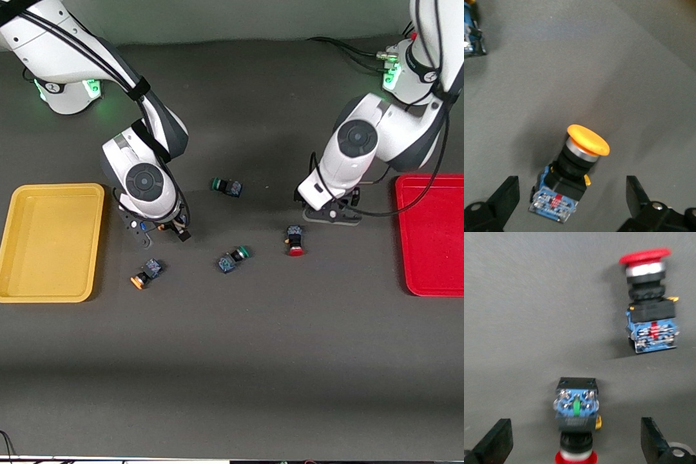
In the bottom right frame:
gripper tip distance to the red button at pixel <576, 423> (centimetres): 2
